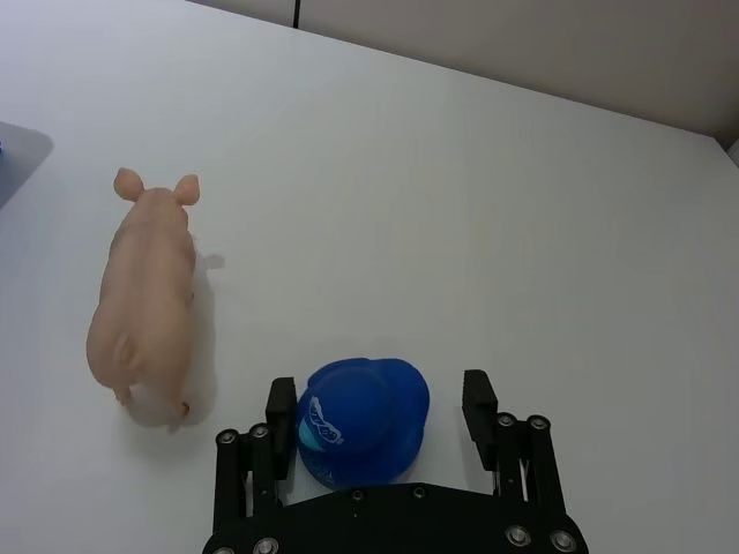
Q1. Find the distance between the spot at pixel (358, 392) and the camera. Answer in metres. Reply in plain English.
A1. The spot at pixel (358, 392) appears at a camera distance of 0.143m.

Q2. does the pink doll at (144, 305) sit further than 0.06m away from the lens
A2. yep

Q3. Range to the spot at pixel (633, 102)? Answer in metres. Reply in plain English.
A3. In this image, the depth of the spot at pixel (633, 102) is roughly 0.441m.

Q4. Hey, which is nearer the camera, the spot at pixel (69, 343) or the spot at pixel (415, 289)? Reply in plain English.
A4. Between the spot at pixel (69, 343) and the spot at pixel (415, 289), the lens is nearest to the spot at pixel (69, 343).

